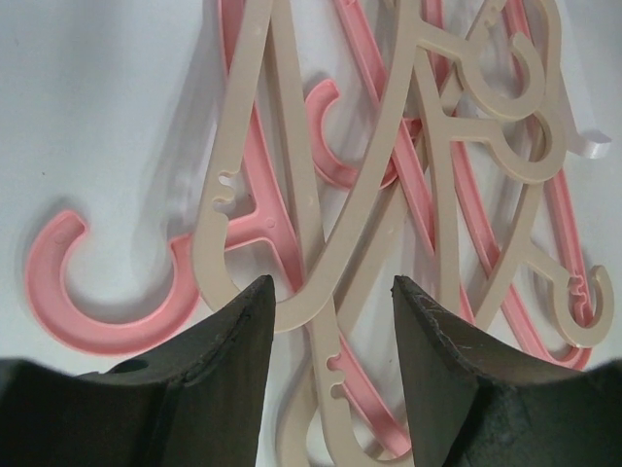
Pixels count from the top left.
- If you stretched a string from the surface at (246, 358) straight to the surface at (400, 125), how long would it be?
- 225 mm
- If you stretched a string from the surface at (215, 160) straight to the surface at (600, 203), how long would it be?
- 354 mm
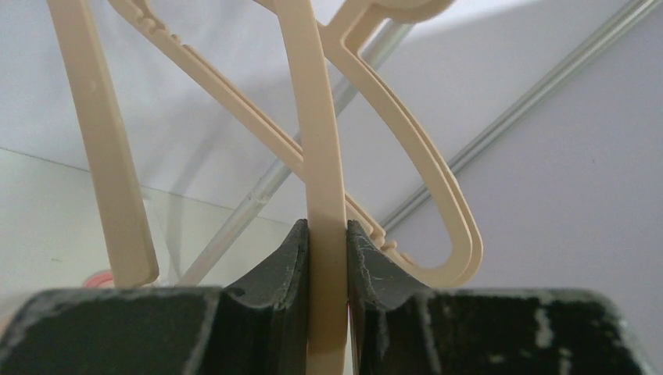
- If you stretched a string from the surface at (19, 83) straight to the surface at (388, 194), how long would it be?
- 711 mm
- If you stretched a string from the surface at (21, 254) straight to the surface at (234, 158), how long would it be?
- 327 mm
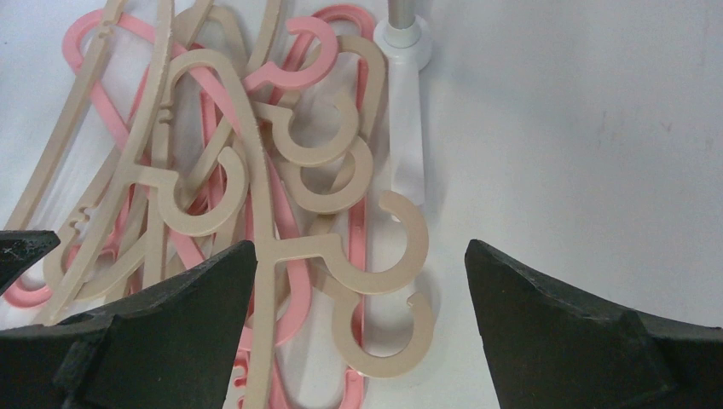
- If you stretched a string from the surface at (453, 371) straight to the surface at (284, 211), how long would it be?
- 184 mm
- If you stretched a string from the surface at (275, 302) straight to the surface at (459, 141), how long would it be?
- 214 mm
